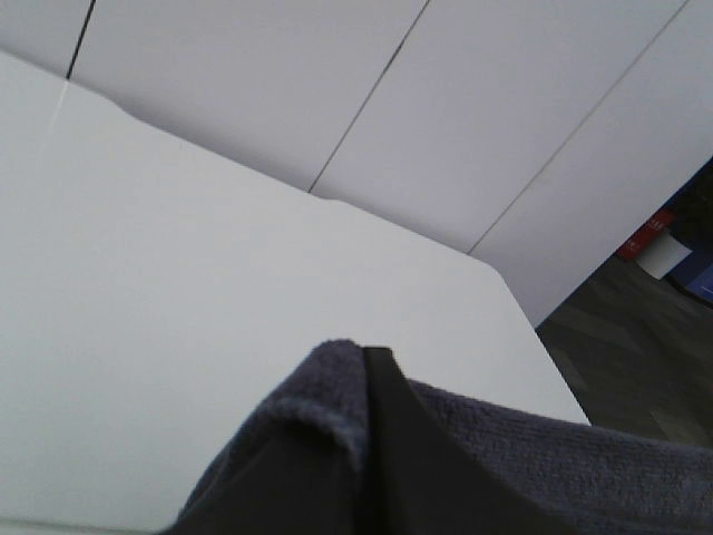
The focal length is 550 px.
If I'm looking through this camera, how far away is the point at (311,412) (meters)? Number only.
0.088

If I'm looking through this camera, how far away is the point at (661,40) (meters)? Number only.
0.962

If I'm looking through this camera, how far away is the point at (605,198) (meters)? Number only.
1.195

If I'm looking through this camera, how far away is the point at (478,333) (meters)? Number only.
0.903

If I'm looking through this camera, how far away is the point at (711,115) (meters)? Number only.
1.096

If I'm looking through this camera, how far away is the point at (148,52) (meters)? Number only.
0.794

